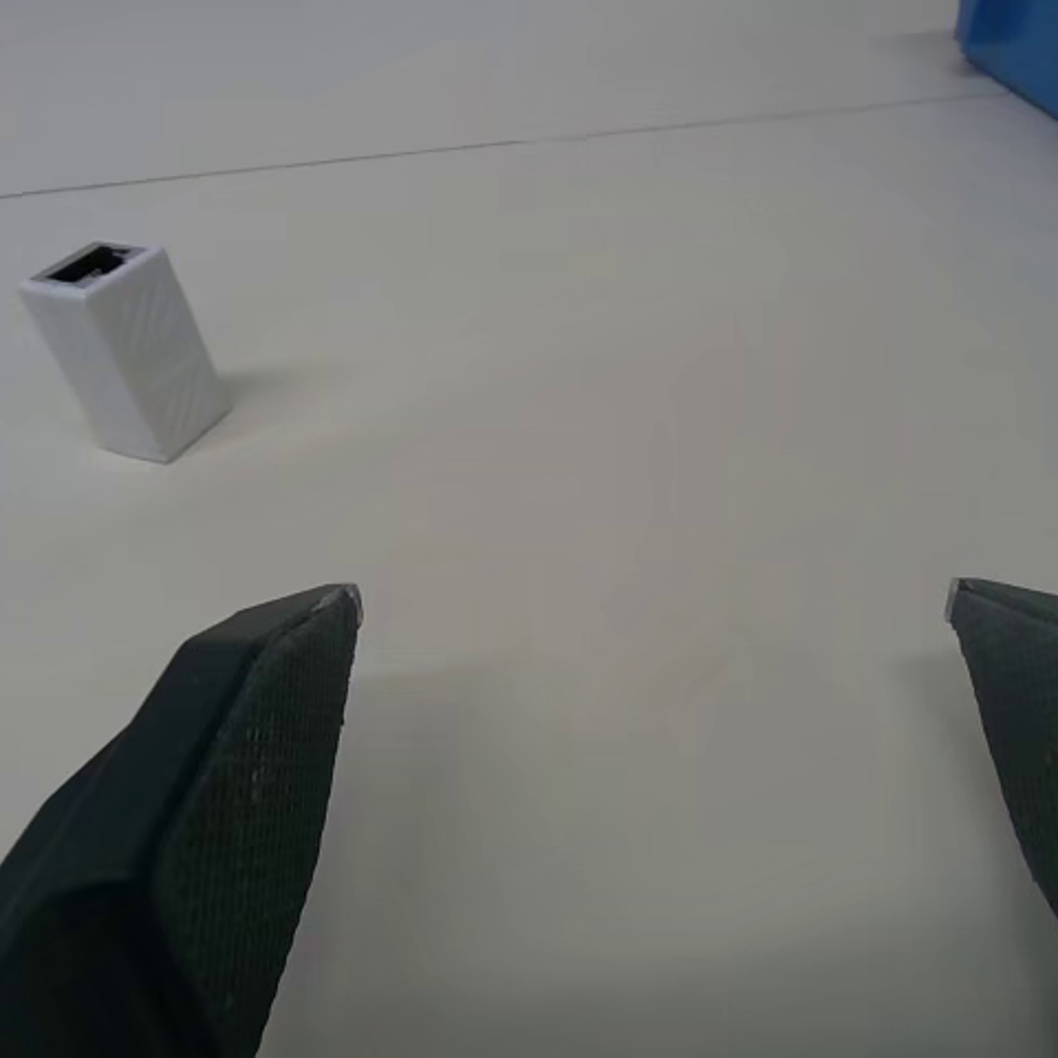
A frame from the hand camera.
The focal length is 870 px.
Can you estimate how wide the white coupler actually is, in cm? 2.5 cm.
So how long's the white coupler, in cm? 3.8 cm.
